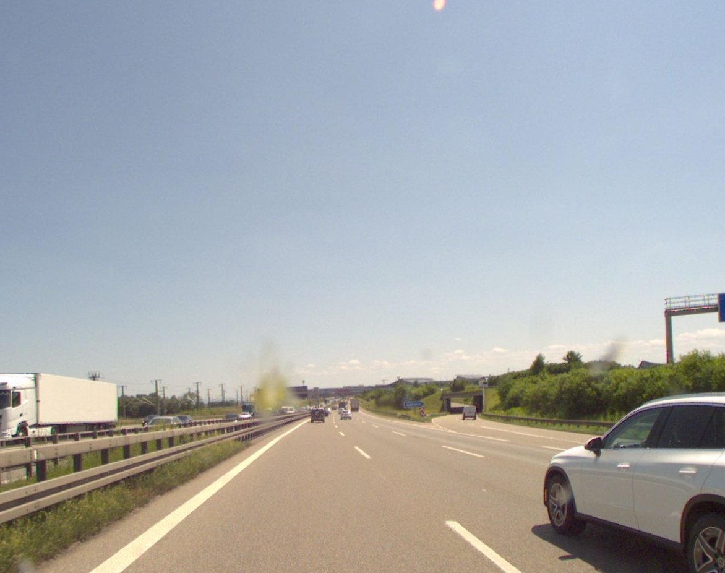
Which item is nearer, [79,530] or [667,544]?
[667,544]

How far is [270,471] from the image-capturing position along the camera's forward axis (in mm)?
14736

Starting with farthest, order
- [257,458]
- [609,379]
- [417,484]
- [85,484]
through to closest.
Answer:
[609,379] > [257,458] > [417,484] > [85,484]

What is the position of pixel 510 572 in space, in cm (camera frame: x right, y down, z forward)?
(138, 263, 540)

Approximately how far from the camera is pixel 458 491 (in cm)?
1110

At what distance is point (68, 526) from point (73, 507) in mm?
920

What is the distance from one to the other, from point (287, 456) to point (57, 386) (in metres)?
21.8

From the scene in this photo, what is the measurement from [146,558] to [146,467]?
577 centimetres

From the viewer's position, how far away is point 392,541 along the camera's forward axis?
6.66 meters

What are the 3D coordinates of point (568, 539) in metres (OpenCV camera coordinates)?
(2.38, 2.92, 6.87)

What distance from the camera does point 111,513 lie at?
766 centimetres

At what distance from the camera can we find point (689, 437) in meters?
5.37

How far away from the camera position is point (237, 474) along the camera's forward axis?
1405cm

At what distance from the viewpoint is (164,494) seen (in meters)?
10.4

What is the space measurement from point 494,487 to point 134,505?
6858 millimetres

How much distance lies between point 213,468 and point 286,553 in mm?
10384

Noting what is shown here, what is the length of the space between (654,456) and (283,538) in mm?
4041

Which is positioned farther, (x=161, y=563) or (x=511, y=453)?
(x=511, y=453)

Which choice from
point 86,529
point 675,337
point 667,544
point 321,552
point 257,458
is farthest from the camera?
point 675,337

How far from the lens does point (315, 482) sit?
12.5m

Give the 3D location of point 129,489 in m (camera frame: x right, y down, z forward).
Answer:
(-3.71, 3.13, 8.76)

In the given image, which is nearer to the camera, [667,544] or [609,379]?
[667,544]

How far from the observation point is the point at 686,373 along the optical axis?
121 ft
